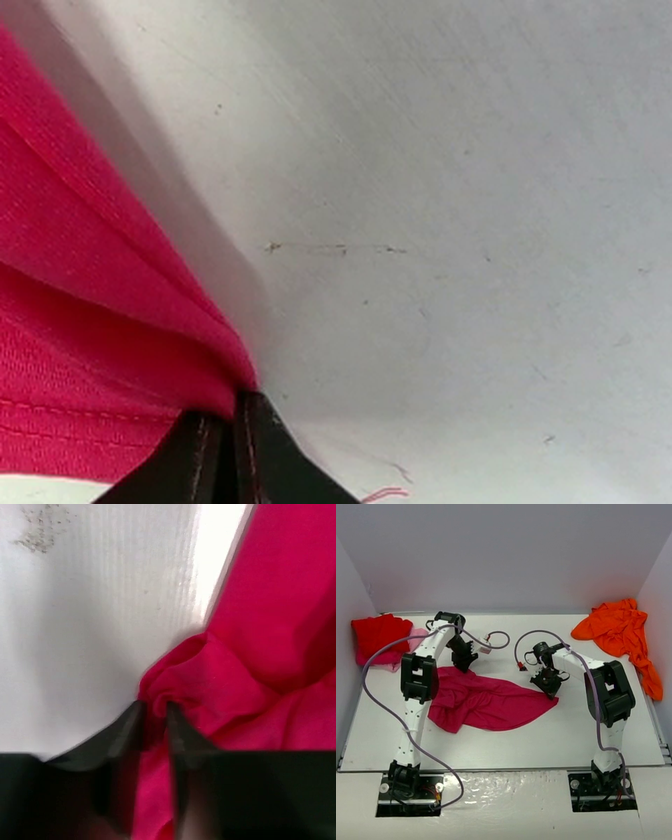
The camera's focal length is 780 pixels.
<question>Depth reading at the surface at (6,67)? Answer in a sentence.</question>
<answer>Seen from the camera, the surface at (6,67) lies at a depth of 88 millimetres.</answer>
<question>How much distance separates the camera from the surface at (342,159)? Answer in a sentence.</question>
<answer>The surface at (342,159) has a depth from the camera of 105 millimetres.</answer>
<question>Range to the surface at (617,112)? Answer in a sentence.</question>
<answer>In camera coordinates, the surface at (617,112) has a depth of 104 millimetres.</answer>
